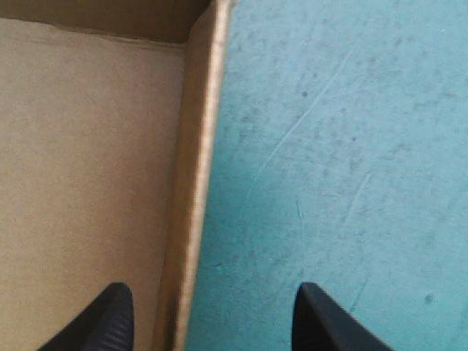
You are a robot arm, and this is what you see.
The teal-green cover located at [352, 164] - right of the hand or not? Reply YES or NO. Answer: YES
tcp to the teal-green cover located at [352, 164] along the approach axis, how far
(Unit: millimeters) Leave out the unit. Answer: 100
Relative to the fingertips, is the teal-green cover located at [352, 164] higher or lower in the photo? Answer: higher
